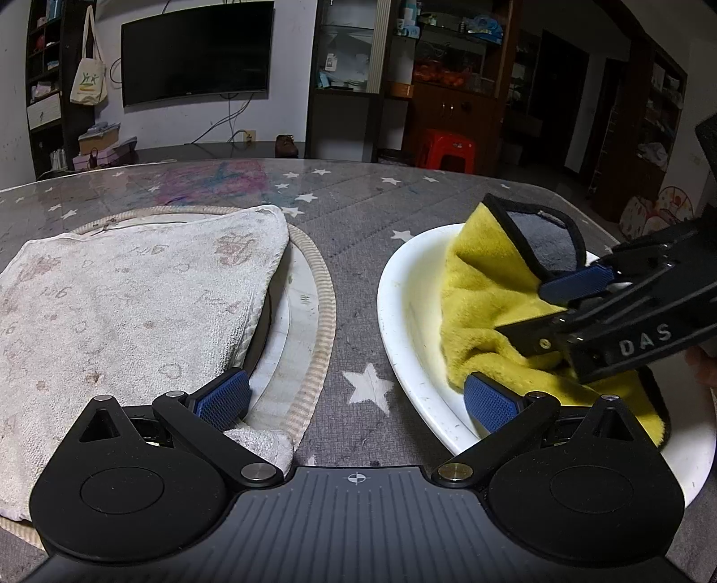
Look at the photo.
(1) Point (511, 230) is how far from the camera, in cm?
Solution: 20.3 centimetres
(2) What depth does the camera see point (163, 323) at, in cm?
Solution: 18.0 centimetres
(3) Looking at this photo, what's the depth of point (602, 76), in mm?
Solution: 3043 millimetres
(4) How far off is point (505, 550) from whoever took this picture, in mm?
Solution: 38 millimetres
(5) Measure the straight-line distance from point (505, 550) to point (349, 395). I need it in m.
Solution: 0.122 metres
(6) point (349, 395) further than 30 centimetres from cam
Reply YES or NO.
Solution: NO
